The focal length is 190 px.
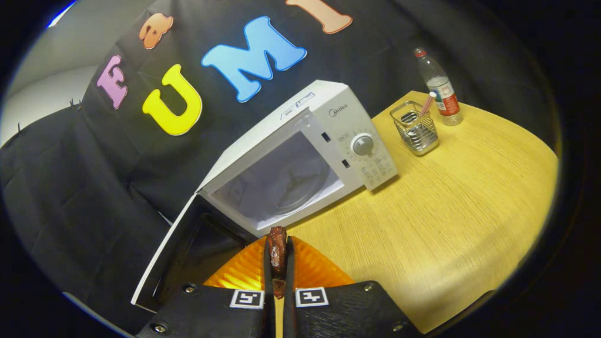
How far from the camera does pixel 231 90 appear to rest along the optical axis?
2.171ft

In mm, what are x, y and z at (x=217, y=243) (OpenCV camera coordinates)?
(-158, 169, 327)

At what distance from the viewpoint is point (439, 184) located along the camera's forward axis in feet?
0.946

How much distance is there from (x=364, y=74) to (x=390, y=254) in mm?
686

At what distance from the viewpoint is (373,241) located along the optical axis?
0.963ft

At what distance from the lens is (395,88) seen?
646 mm

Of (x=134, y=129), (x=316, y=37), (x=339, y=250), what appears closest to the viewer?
(x=339, y=250)

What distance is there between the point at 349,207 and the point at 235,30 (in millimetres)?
811

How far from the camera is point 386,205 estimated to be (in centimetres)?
34.0

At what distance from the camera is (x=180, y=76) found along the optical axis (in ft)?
1.996

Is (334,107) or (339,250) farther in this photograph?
(339,250)

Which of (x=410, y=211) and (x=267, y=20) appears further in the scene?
(x=267, y=20)

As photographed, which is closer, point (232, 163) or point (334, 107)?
point (334, 107)

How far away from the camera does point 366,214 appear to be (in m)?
0.354

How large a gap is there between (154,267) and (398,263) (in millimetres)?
354

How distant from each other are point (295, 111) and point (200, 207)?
0.279 meters

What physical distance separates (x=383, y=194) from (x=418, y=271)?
20.0 cm

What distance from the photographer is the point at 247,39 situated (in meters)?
0.559

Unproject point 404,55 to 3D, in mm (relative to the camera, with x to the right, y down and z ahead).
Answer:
(447, -518, 567)

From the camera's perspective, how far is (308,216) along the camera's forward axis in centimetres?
45.4

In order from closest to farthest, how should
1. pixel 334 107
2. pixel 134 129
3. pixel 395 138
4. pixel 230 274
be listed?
pixel 230 274, pixel 334 107, pixel 395 138, pixel 134 129

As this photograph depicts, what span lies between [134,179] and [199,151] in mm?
468

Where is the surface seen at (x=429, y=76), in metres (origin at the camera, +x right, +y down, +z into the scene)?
(0.279, -0.214, 0.287)
